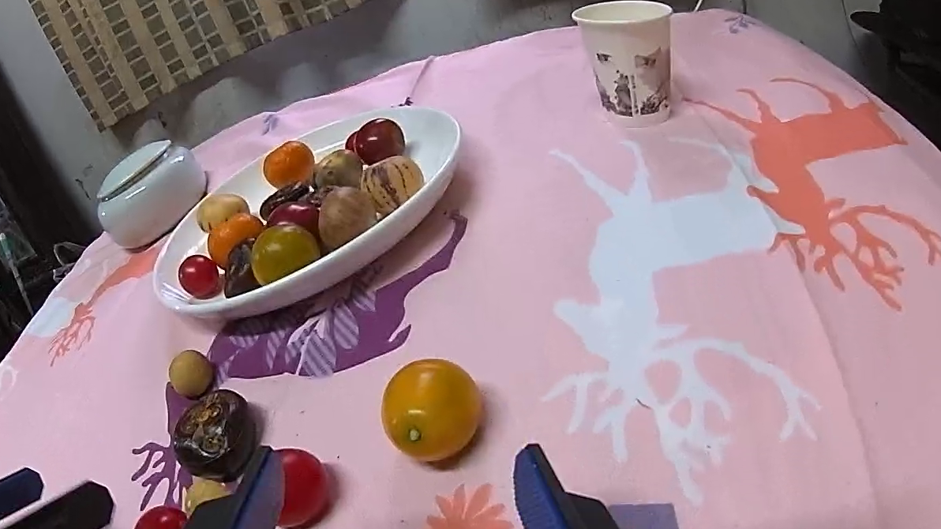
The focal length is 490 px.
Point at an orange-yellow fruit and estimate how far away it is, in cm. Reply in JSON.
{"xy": [429, 410], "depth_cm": 16.6}
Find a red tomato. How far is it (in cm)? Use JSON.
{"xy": [301, 489], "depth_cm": 17.6}
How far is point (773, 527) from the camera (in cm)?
11.4
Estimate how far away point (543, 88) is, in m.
0.383
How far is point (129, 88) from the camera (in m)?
0.971
